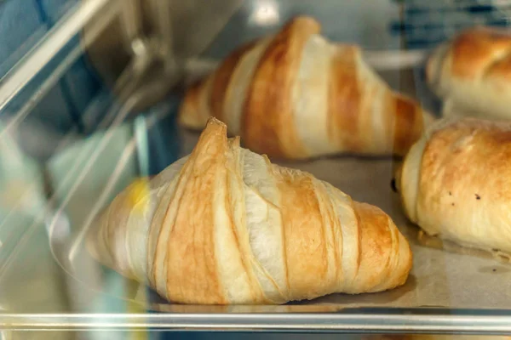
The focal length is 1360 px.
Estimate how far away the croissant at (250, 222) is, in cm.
67.1
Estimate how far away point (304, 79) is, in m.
0.777
